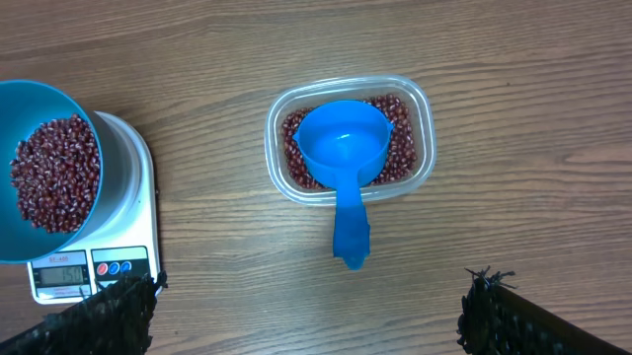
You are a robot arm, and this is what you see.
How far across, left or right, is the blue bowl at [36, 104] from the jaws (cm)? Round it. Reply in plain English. The sideways correction needed to align the end effector with the blue bowl at [36, 104] is 29 centimeters to the left.
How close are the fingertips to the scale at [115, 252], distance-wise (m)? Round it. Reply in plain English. The distance from the fingertips to the scale at [115, 252] is 0.36 meters.
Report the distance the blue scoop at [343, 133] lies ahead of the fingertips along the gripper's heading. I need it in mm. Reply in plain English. Along where the gripper points, the separation between its tips and the blue scoop at [343, 133] is 249 millimeters.
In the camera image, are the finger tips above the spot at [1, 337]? Yes.
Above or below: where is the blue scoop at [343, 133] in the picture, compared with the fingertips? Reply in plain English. In the picture, the blue scoop at [343, 133] is above the fingertips.
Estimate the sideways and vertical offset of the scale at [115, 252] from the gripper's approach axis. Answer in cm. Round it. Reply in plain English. The in-plane displacement from the gripper axis to the scale at [115, 252] amounts to 23 centimeters to the left and 16 centimeters down.
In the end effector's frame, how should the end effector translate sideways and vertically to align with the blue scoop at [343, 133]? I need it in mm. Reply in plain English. The alignment correction needed for the blue scoop at [343, 133] in the gripper's own frame is 29 millimeters to the right and 27 millimeters down.
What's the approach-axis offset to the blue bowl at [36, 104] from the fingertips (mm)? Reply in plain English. The forward distance from the fingertips along the gripper's axis to the blue bowl at [36, 104] is 255 millimeters.
